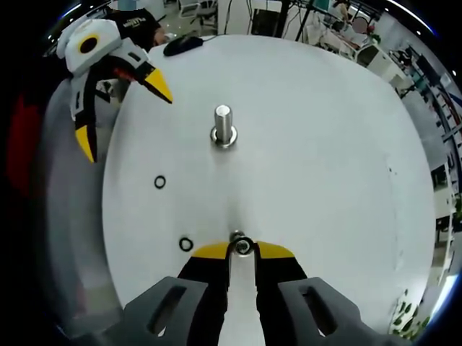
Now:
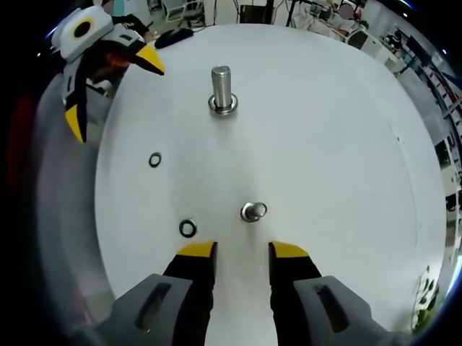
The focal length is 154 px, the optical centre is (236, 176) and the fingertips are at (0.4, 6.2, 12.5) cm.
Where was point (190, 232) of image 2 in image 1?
[188, 247]
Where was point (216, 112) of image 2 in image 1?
[217, 145]
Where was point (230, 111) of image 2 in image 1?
[230, 145]
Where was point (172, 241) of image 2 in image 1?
[173, 255]
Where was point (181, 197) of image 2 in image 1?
[181, 218]
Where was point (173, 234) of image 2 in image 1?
[173, 249]
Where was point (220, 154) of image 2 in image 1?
[217, 185]
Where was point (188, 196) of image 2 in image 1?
[187, 217]
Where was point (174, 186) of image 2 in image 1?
[175, 207]
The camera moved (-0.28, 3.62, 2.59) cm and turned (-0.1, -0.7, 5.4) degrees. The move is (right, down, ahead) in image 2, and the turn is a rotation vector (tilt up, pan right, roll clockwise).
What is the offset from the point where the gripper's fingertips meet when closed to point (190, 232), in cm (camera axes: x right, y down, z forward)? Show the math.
In image 1: (188, 247)
Lens distortion: too large to triangulate
Depth ~ 14.3 cm
Right of the camera ~ -4.5 cm
Down from the camera ~ 5.6 cm
Offset = (right, down, depth) - fingertips = (-4.5, 5.6, 14.3) - (0.4, 6.2, 12.5) = (-4.9, -0.6, 1.8) cm
If I closed now, would that point be between the fingertips? no
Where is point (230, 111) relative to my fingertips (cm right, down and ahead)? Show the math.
In image 1: (230, 145)
Lens distortion: too large to triangulate
Depth ~ 16.6 cm
Right of the camera ~ -0.6 cm
Down from the camera ~ -7.6 cm
Offset = (right, down, depth) - fingertips = (-0.6, -7.6, 16.6) - (0.4, 6.2, 12.5) = (-1.0, -13.8, 4.1) cm
If I closed now, would that point be between the fingertips? no
